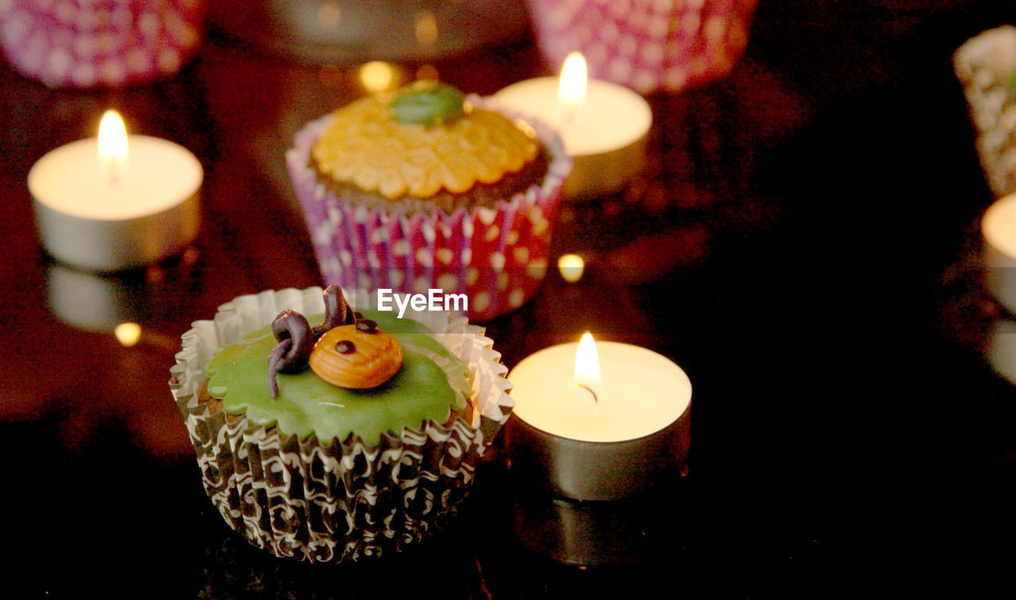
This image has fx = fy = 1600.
> Quick check: the blurred cupcake in background near 431,197 wider than 0.028m?
yes
> Planning a pinch grasp: is the cupcake near 337,421 narrower than the 0.04m finger gap?
no
> In this image, is the lit tea light candle near 598,419 narrower than 0.08m?
yes
> how wide is the pink patterned cupcake case near 435,236, more than 0.1m?
no
